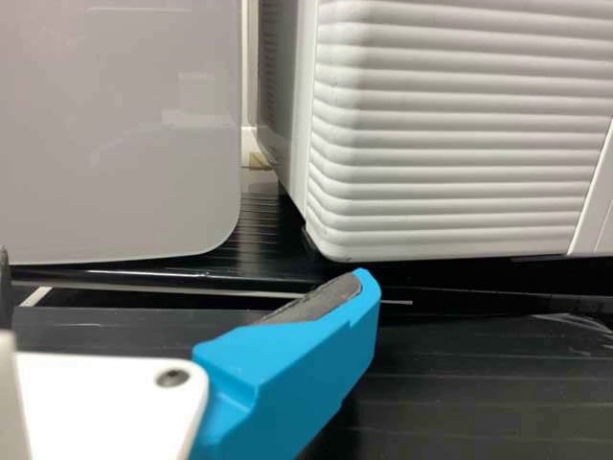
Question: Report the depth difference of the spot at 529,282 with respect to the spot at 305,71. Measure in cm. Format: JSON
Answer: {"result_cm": 4.6}

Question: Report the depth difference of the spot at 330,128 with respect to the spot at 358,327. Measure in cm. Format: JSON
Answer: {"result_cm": 10.5}

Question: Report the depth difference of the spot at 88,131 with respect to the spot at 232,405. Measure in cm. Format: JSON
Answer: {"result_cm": 16.3}

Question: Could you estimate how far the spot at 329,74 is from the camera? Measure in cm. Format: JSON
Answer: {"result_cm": 21.4}

